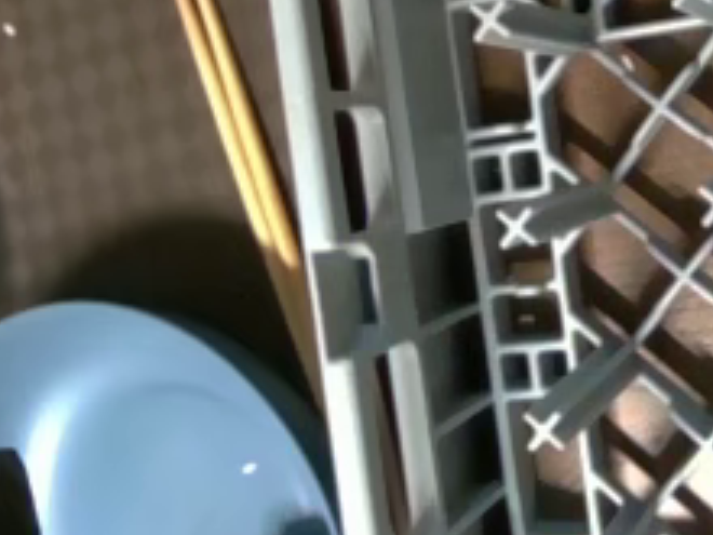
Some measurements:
### Which is nearer in depth, the point at 439,374 or the point at 280,124?
point at 439,374

### How far into the scene is the point at 533,487, counting from the camera? [cm] Roughly is fine. Leave out the unit.
37

### Now find how far the point at 280,124 is from the point at 533,487. [cm] Roughly is fine. Leave out the unit.
16

### does the camera sit more than 80 centimeters from the point at 241,11
True or false?
false

### Camera-to-point at 617,530 range? [cm] Roughly is fine. Leave out the unit.
32

### Give me the direct distance from the point at 241,11 to the point at 439,374. [cm] Roughly is fine. Leave out the unit.
16

